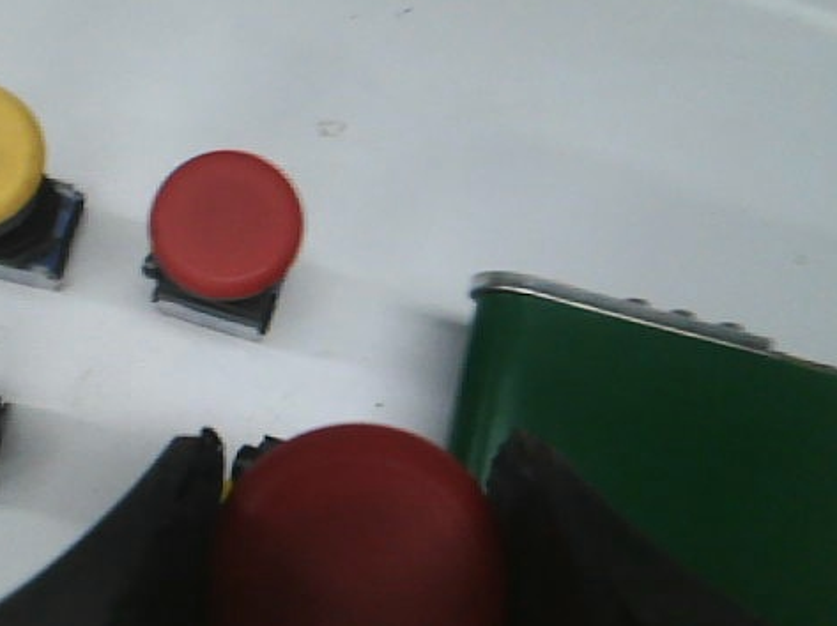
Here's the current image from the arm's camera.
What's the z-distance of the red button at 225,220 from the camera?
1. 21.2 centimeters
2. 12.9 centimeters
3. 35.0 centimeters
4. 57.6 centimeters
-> 1.
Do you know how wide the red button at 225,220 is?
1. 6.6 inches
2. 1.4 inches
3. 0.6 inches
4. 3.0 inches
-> 2.
